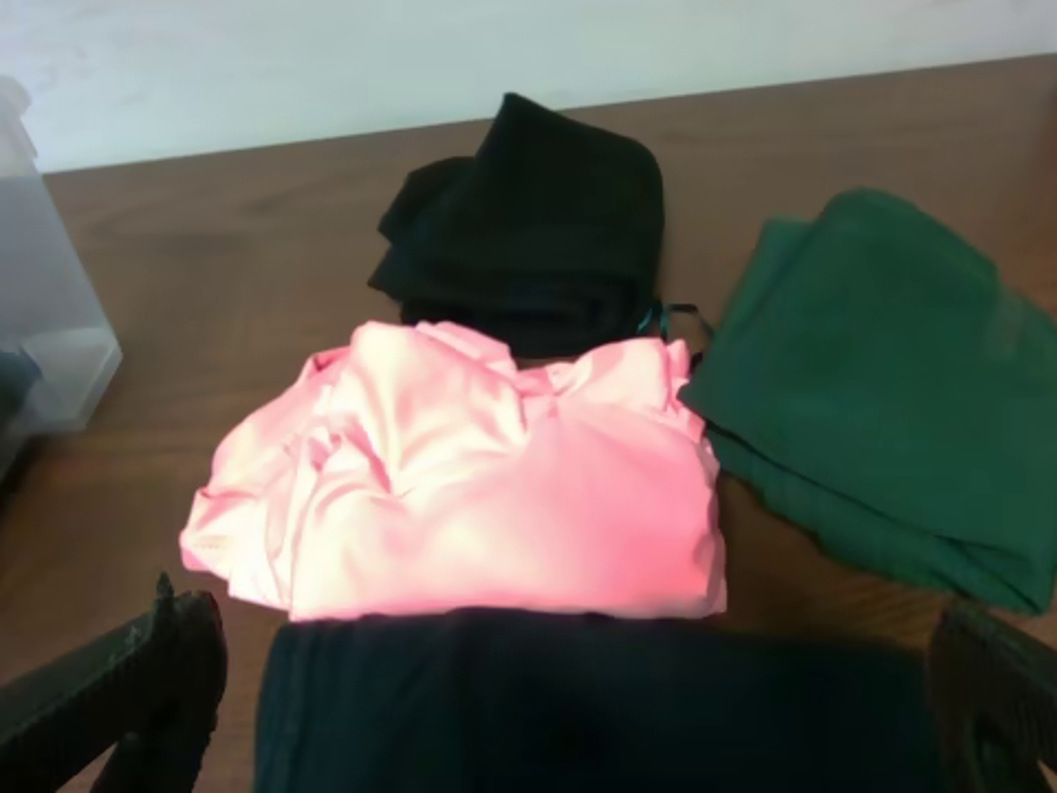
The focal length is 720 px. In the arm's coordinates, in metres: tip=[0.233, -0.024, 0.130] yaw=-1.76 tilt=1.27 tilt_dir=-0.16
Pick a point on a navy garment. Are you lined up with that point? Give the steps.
Navy garment: at (474, 697)
Where the gripper would land if it went straight down: below the image
Gap right in the image ≈ -0.037 m
Gap up in the image ≈ 0.044 m
Image right, in the arm's axes = (cos(yaw), sin(yaw)) = (cos(-1.76), sin(-1.76)) = (-0.188, -0.982)
Image up, in the arm's axes = (-sin(yaw), cos(yaw)) = (0.982, -0.188)
Move = gap right × image right + gap up × image up = -0.037 × (-0.188, -0.982) + 0.044 × (0.982, -0.188) = (0.050, 0.028) m
Goal = tip + move = (0.233, -0.024) + (0.050, 0.028) = (0.283, 0.004) m
Distance to move = √(0.050² + 0.028²) = 0.057 m
Lined up (within 0.02 m)? 0.057 ≥ 0.02, so no
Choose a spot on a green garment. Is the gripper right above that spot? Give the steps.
Green garment: at (895, 393)
Where the gripper would land if it went straight down: below the image
Gap right in the image ≈ 0.100 m
Gap up in the image ≈ 0.132 m
Image right, in the arm's axes = (cos(yaw), sin(yaw)) = (cos(-1.76), sin(-1.76)) = (-0.188, -0.982)
Image up, in the arm's axes = (-sin(yaw), cos(yaw)) = (0.982, -0.188)
Move = gap right × image right + gap up × image up = 0.100 × (-0.188, -0.982) + 0.132 × (0.982, -0.188) = (0.111, -0.123) m
Goal = tip + move = (0.233, -0.024) + (0.111, -0.123) = (0.344, -0.147) m
Distance to move = √(0.111² + (-0.123)²) = 0.166 m
Lined up (within 0.02 m)? 0.166 ≥ 0.02, so no
